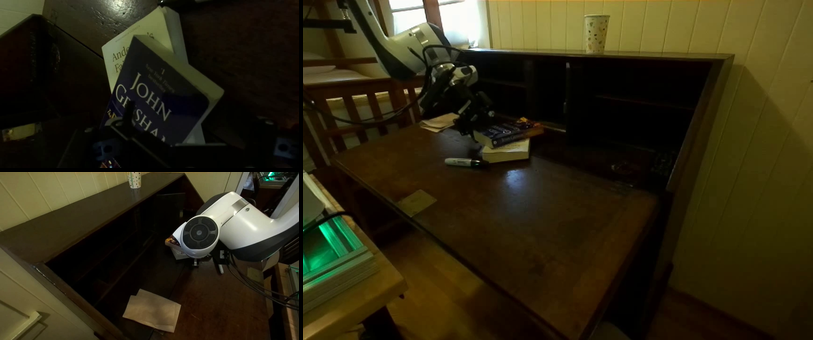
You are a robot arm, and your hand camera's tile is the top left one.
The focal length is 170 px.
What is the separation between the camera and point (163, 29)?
0.619 ft

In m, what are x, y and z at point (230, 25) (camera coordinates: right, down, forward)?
(0.079, -0.060, 0.171)

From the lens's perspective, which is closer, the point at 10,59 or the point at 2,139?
the point at 2,139

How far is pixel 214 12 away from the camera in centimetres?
18.1

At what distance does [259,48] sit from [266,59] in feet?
0.037

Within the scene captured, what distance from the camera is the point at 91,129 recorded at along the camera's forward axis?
0.110 m

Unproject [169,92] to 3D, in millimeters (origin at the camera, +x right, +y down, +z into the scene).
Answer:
(17, 7, 160)

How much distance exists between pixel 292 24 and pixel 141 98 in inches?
5.82

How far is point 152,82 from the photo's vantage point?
0.173 metres

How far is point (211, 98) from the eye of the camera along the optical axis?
0.134m

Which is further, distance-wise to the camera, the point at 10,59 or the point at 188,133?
the point at 10,59

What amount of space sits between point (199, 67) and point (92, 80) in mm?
227

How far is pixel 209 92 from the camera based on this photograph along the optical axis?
13.9 cm

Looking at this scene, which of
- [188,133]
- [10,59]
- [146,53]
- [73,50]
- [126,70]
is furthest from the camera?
[10,59]

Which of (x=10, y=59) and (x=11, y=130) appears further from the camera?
(x=10, y=59)

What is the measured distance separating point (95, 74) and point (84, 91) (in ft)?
0.208

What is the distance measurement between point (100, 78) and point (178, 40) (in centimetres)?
18.6

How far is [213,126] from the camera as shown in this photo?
186 millimetres

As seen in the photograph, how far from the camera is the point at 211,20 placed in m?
0.183

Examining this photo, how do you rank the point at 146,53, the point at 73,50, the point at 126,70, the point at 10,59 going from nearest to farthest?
1. the point at 146,53
2. the point at 126,70
3. the point at 73,50
4. the point at 10,59

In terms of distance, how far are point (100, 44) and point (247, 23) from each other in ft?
0.800

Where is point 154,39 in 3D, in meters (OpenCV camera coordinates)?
(0.004, -0.052, 0.195)

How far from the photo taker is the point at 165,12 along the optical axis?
0.188 metres
